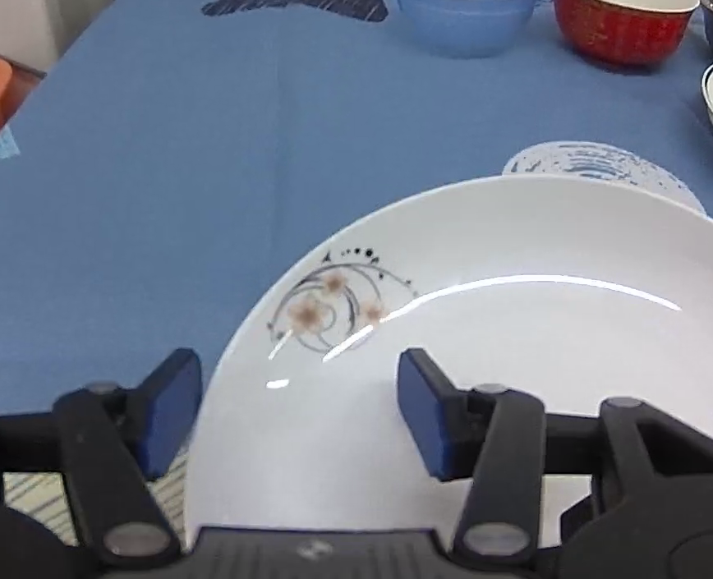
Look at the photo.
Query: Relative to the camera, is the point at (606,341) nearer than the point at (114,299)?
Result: Yes
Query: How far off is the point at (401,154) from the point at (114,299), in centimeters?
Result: About 15.2 centimeters
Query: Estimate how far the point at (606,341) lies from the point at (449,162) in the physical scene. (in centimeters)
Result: About 14.6 centimeters
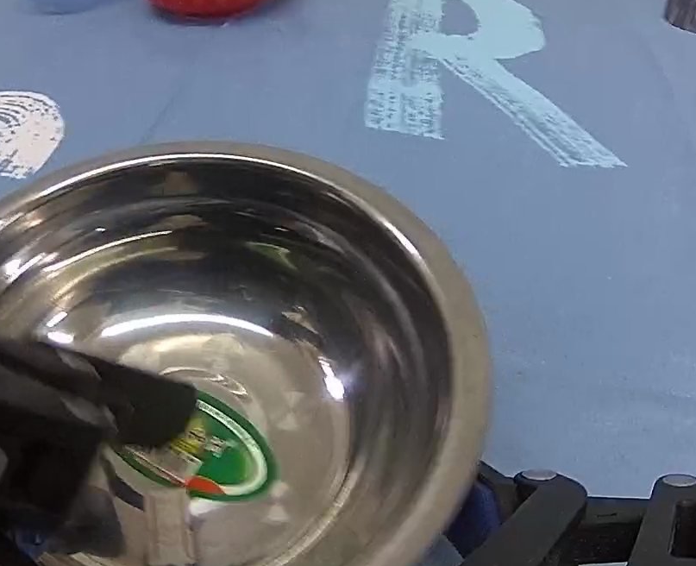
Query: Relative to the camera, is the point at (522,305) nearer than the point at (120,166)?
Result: No
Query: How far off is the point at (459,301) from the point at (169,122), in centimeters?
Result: About 18.9 centimeters
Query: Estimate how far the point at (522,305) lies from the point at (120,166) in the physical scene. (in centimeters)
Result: About 13.0 centimeters
